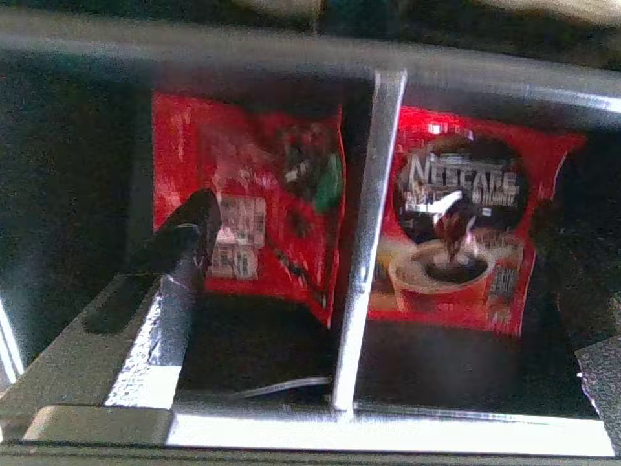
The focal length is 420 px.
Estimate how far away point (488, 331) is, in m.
0.147
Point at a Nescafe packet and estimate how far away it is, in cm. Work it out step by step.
Location: (266, 157)
Edge pixels: (234, 294), (252, 113)
Apparent span = sqrt((252 - 234)^2 + (294 - 113)^2) = 182 px
Physical span: about 6.0 cm
Distance from the camera = focal length * physical span / apparent span = 420 * 6.0 / 182 = 13.8 cm
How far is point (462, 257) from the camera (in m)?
0.137
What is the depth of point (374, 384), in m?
0.109
